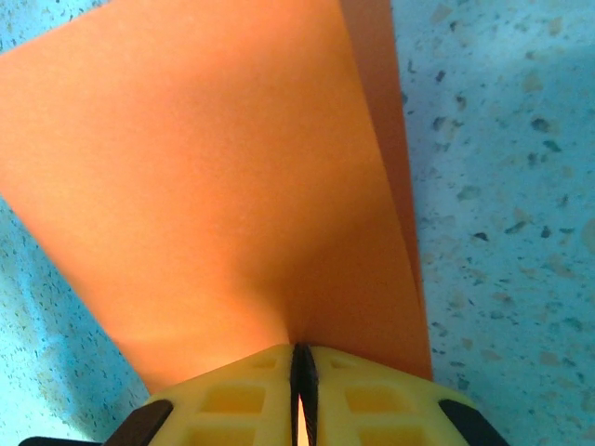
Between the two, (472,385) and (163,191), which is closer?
(472,385)

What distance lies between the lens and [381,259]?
74 millimetres

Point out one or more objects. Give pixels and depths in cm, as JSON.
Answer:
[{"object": "tabletop", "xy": [502, 186], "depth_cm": 6.2}]

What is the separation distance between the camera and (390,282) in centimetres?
7.5

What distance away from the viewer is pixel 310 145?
72 mm

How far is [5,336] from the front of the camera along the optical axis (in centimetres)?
19.6

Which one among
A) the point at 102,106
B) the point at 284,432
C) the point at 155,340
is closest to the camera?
the point at 284,432

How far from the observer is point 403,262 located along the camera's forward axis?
0.07m

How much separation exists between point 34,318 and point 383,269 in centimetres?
17.5

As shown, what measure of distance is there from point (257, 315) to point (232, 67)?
2.33 inches

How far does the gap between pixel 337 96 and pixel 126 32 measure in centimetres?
5.4

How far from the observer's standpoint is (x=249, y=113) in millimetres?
76

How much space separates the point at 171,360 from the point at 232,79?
90 millimetres

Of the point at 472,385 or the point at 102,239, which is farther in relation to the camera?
the point at 102,239

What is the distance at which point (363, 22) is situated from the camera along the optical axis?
0.206 feet

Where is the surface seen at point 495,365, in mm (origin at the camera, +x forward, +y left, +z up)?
(70, -38, -27)

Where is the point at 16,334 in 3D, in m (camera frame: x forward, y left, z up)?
(0.187, 0.147, -0.056)

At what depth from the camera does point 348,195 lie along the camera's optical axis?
0.07 metres
